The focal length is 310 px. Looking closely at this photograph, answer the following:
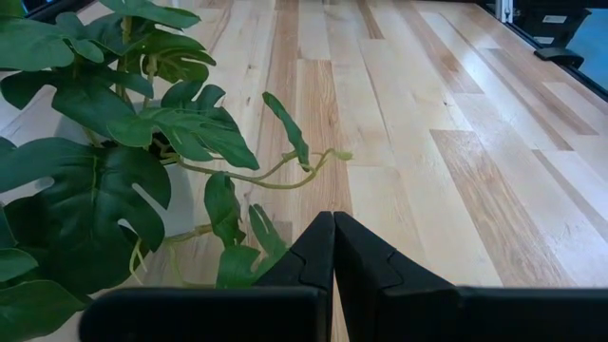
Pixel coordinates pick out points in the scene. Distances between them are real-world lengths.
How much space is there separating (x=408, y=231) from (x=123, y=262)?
0.186 meters

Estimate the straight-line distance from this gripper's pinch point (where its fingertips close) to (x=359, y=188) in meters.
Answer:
0.152

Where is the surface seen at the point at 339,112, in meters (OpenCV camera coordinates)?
(0.035, -0.065, 0.323)

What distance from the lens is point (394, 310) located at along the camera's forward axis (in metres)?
0.052

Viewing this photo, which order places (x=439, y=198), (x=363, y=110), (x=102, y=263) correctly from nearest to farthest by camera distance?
(x=102, y=263) → (x=439, y=198) → (x=363, y=110)

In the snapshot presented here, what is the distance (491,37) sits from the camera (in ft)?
1.647

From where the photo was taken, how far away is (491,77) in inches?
15.60

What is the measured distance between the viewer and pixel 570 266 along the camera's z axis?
0.213 m

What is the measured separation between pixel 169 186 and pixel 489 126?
317 millimetres

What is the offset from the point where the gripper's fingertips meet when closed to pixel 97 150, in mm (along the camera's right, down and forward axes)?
(-89, -28, 6)

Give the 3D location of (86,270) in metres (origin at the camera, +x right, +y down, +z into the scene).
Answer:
(-0.080, 0.035, 0.111)

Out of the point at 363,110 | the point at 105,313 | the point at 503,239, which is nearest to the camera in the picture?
the point at 105,313

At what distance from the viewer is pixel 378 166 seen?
0.273m

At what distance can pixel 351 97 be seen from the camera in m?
0.345

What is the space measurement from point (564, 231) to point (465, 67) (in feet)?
0.849

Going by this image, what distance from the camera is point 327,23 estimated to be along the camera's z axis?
20.14 inches

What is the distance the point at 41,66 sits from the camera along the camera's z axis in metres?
0.109

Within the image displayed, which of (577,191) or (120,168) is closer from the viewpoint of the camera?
(120,168)

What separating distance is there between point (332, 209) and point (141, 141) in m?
0.153

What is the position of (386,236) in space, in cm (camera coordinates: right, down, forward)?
(5.8, 4.4, 22.2)

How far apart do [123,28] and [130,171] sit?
0.077 m

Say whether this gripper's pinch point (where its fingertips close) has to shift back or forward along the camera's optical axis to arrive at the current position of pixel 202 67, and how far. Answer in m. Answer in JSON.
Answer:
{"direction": "forward", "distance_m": 0.078}

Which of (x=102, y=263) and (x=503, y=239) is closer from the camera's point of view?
(x=102, y=263)

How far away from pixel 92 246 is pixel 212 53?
0.355 meters

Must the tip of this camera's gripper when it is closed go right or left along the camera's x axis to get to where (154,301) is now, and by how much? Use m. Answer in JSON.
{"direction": "left", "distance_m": 0.027}

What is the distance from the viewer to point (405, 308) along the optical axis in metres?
0.048

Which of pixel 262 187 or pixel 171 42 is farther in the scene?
pixel 262 187
